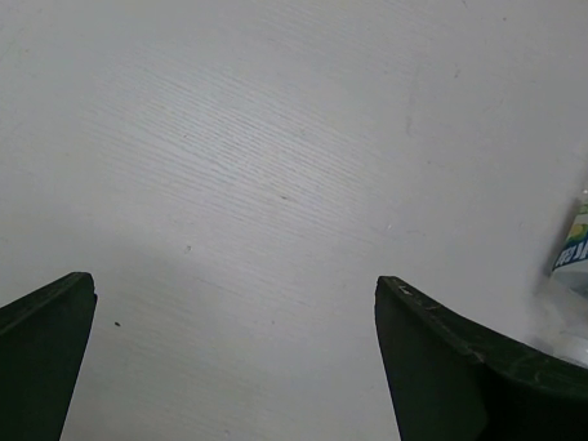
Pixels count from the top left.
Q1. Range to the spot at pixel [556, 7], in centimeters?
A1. Estimated at 43.2 cm.

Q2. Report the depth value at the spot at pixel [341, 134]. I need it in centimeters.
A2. Looks like 36.9 cm.

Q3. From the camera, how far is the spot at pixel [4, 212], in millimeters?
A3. The spot at pixel [4, 212] sits about 300 mm away.

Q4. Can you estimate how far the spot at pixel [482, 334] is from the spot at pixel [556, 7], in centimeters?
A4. That's roughly 42.5 cm.

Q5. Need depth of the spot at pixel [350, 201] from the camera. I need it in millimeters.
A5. 367 mm or so.

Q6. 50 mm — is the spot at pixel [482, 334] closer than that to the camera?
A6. no

